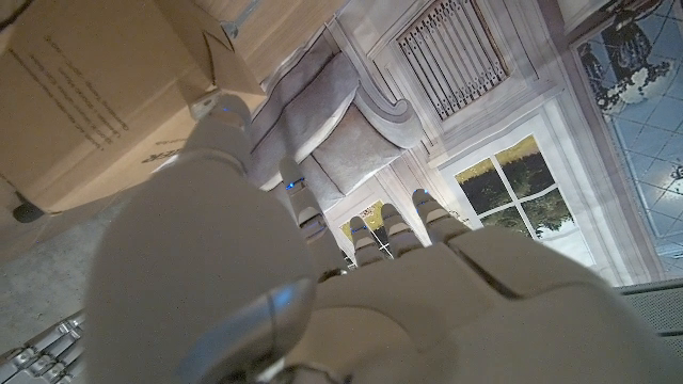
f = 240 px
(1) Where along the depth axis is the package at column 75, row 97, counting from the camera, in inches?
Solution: 6.1 inches.
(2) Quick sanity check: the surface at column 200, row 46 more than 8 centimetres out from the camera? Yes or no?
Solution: Yes.
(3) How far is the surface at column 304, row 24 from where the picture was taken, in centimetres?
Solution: 44.4 centimetres.
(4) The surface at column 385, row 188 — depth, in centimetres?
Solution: 64.9 centimetres.
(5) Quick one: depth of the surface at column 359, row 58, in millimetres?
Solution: 523 millimetres.
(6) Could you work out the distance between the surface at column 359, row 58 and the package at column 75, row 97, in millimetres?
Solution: 483 millimetres.
